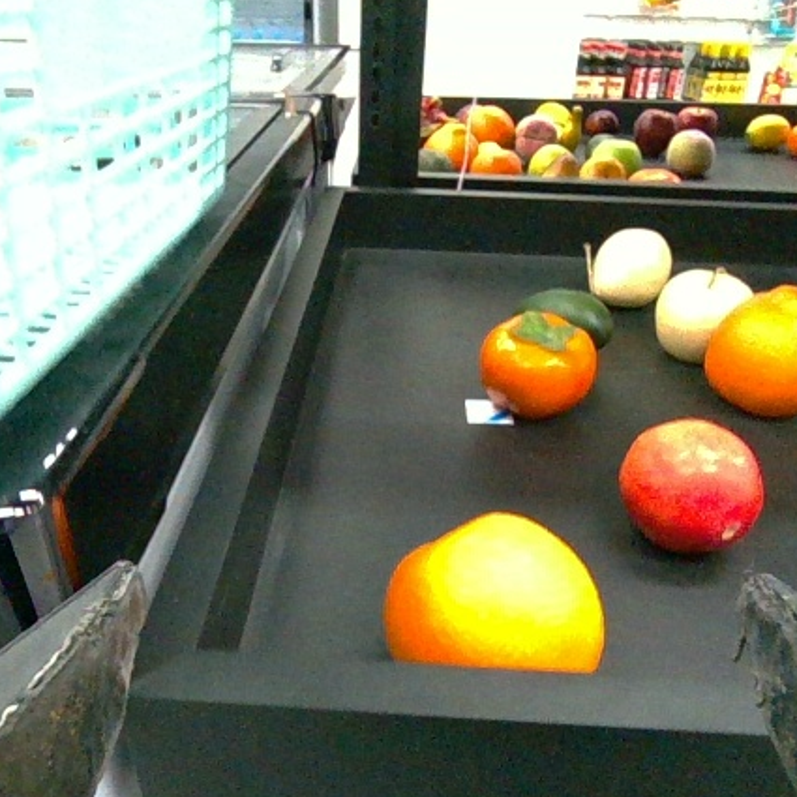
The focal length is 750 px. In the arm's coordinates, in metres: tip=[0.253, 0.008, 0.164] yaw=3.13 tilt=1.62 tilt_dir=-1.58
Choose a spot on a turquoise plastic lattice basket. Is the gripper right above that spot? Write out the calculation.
Turquoise plastic lattice basket: at (0, 184)
Going straight down, the gripper lands: below the picture
Error right in the picture ≈ -0.112 m
Error up in the picture ≈ 0.133 m
Picture right, in the arm's axes = (cos(yaw), sin(yaw)) = (cos(3.13), sin(3.13)) = (-1.000, 0.012)
Picture up, in the arm's axes = (-sin(yaw), cos(yaw)) = (-0.012, -1.000)
Move = error right · picture right + error up · picture up = -0.112 · (-1.000, 0.012) + 0.133 · (-0.012, -1.000) = (0.110, -0.134) m
New position = tip + move = (0.253, 0.008) + (0.110, -0.134) = (0.363, -0.126) m
Length of the move = √(0.110² + (-0.134)²) = 0.173 m
Lined up (within 0.02 m)? 0.173 ≥ 0.02, so no
